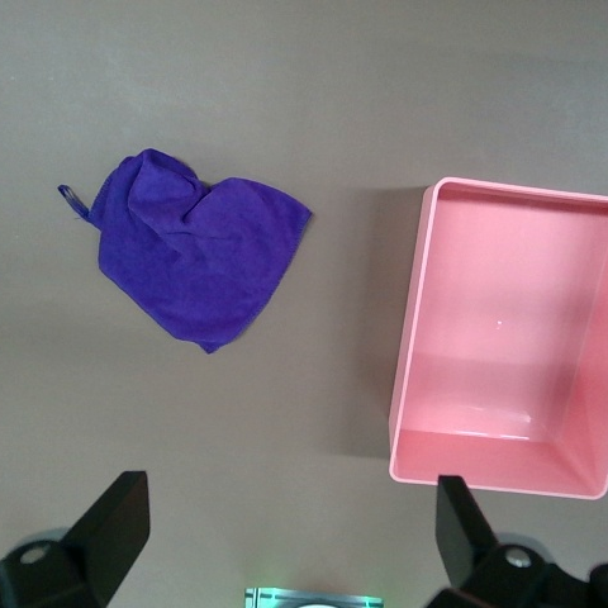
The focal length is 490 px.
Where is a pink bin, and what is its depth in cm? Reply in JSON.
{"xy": [538, 285], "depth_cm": 57.6}
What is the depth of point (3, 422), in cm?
63.1
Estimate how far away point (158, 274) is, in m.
0.573
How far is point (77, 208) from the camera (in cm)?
55.7
